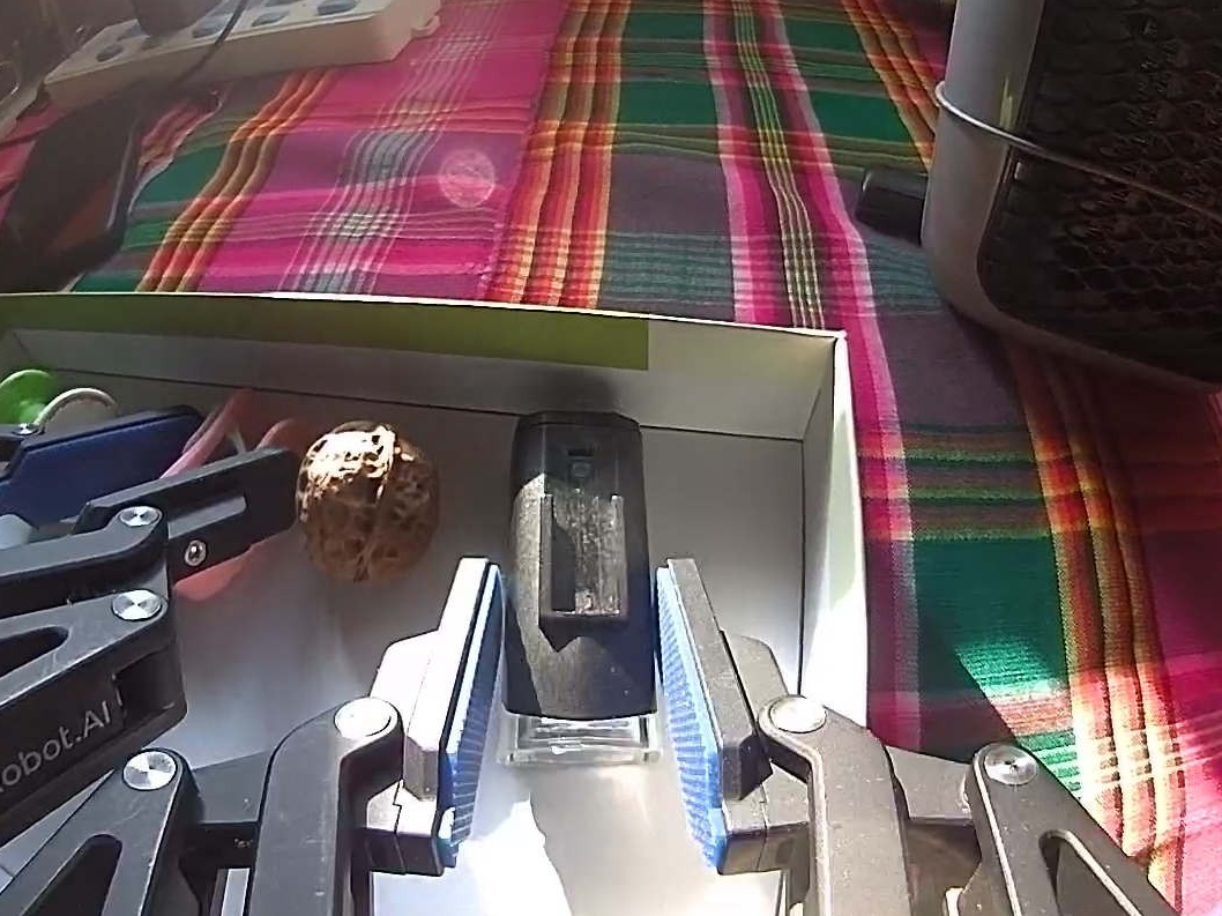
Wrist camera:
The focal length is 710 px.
(1) If tape were laid horizontally from the left edge of the picture, which would it reach using less tape, the walnut or the grey heater?
Options: the walnut | the grey heater
Solution: the walnut
(2) If the photo were mistakenly rotated 180 degrees and then flipped left-to-right, which side of centre would the grey heater be on, left or right?
Options: left | right
Solution: right
(3) Suppose you tipped the photo onto its side so its top edge faced right. Which of the walnut or the grey heater would sit nearer the left edge?
Options: the walnut | the grey heater
Solution: the walnut
